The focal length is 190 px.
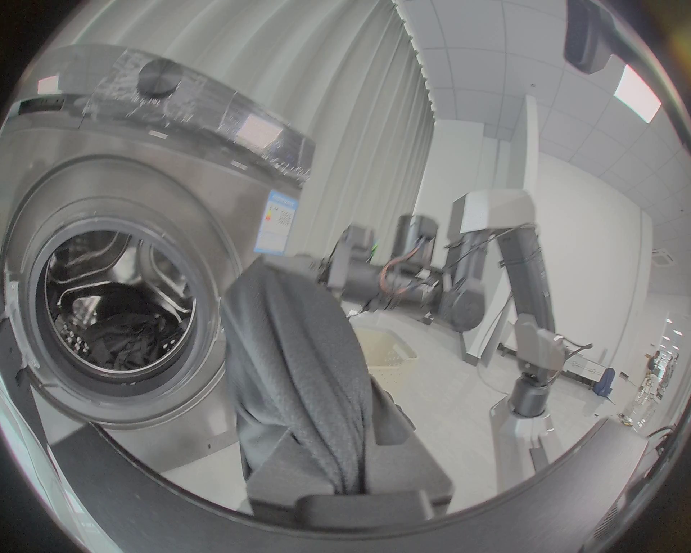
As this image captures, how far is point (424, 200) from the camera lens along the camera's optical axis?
231.1 cm

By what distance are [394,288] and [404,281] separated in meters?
0.016

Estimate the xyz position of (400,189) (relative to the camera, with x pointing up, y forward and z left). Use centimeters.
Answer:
(87.8, 174.7, -55.7)

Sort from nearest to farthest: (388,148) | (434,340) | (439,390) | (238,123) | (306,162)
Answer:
1. (238,123)
2. (306,162)
3. (439,390)
4. (388,148)
5. (434,340)

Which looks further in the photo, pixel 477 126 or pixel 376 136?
pixel 477 126

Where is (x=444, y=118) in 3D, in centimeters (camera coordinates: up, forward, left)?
(232.2, 203.8, -146.0)

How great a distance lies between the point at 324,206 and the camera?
1015 mm

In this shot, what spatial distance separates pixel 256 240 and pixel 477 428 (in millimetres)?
1261

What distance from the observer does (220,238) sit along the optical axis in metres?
0.253

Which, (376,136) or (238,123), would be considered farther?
(376,136)

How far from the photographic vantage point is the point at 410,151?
1.667 meters

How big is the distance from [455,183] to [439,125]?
977mm

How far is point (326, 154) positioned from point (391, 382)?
1.089 metres

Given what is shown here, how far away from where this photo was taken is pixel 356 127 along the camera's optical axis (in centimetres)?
93.8

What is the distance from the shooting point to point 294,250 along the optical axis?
965mm

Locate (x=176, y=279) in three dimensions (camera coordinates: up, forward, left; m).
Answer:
(-0.008, 0.424, 0.483)

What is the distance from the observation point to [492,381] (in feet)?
3.931

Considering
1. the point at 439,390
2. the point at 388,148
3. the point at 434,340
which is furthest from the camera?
the point at 434,340

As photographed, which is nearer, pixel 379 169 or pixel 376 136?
pixel 376 136

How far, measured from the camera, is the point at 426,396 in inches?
35.39

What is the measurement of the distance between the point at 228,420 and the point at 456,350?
204.6 centimetres

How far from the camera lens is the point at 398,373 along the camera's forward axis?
0.612 m

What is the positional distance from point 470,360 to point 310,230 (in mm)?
1776
